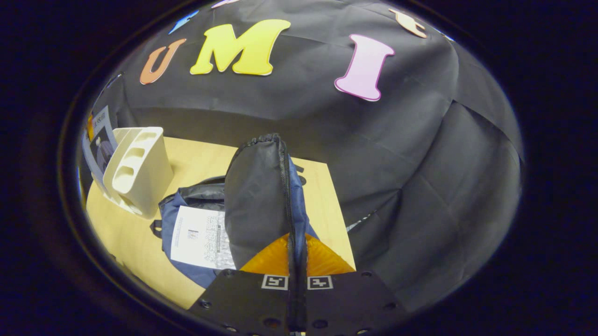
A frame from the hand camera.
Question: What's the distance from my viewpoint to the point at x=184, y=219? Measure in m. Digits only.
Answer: 0.293

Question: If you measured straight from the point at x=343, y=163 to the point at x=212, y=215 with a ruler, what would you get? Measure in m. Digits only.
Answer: 0.573

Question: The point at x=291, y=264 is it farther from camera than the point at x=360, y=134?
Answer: nope

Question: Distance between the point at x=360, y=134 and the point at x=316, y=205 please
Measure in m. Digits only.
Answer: 0.363

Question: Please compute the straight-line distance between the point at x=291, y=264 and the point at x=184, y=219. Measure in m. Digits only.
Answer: 0.336

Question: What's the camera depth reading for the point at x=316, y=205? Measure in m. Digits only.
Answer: 0.507

